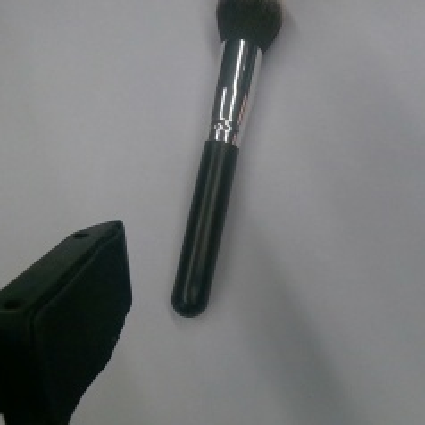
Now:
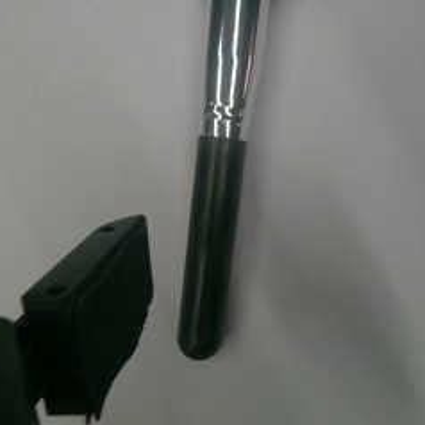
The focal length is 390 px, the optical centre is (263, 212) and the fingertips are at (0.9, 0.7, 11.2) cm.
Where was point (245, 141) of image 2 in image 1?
[238, 149]
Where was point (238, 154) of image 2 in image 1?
[232, 157]
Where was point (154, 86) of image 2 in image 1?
[170, 108]
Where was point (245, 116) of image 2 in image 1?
[240, 131]
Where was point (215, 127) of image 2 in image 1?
[216, 135]
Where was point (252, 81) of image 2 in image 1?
[247, 108]
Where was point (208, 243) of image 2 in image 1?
[205, 216]
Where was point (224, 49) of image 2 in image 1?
[227, 83]
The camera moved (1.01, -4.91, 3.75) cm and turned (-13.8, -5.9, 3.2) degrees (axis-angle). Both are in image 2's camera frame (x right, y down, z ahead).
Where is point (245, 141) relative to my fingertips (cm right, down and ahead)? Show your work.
Match in image 1: (238, 149)
Lens distortion: small
Without the rotation = (238, 149) rotated by (13.8, 5.9, -3.2) degrees = (272, 47)
Disparity in y = 47 − 141 = -94 px
Pixels from centre = 47 − 212 = -165 px
Depth = (focal length × move down − pixels from centre × move ahead) ÷ disparity = (390 × (-4.91) − (-165) × 3.75) ÷ (-94) = (-1914.9 − (-618.75)) ÷ (-94) = -1296.15 ÷ (-94) = 13.8 cm
Right of the camera = (x − centre x) × depth ÷ focal length = (245 − 263) × 13.8 ÷ 390 = -0.6 cm
Down from the camera = (y − centre y) × depth ÷ focal length = (141 − 212) × 13.8 ÷ 390 = -2.5 cm
Offset = (right, down, depth) − fingertips = (-0.6, -2.5, 13.8) − (0.9, 0.7, 11.2) = (-1.5, -3.2, 2.6) cm
If I closed now, would that point be between the fingertips? no
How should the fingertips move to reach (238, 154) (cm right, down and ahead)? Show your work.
Match in image 1: (232, 157)
Lens distortion: small
Without the rotation = (232, 157) rotated by (13.8, 5.9, -3.2) degrees = (266, 57)
Disparity in y = 57 − 154 = -97 px
Pixels from centre = 57 − 212 = -155 px
Depth = (focal length × move down − pixels from centre × move ahead) ÷ disparity = (390 × (-4.91) − (-155) × 3.75) ÷ (-97) = (-1914.9 − (-581.25)) ÷ (-97) = -1333.65 ÷ (-97) = 13.7 cm
Right of the camera = (x − centre x) × depth ÷ focal length = (238 − 263) × 13.7 ÷ 390 = -0.9 cm
Down from the camera = (y − centre y) × depth ÷ focal length = (154 − 212) × 13.7 ÷ 390 = -2.0 cm
Offset = (right, down, depth) − fingertips = (-0.9, -2.0, 13.7) − (0.9, 0.7, 11.2) = (-1.8, -2.7, 2.5) cm
If I closed now, would that point be between the fingertips? no
